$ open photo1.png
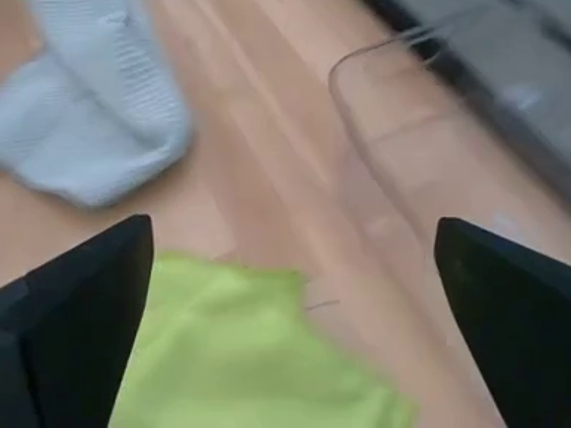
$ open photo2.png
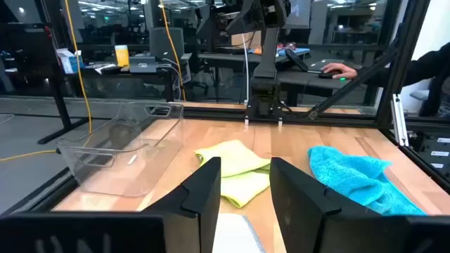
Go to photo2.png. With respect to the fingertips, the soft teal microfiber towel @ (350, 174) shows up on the right side of the frame.
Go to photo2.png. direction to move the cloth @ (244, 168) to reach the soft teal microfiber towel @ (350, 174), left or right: right
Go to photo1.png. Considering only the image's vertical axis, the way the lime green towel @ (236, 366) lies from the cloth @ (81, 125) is down.
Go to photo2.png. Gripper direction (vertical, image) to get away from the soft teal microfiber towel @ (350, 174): up.
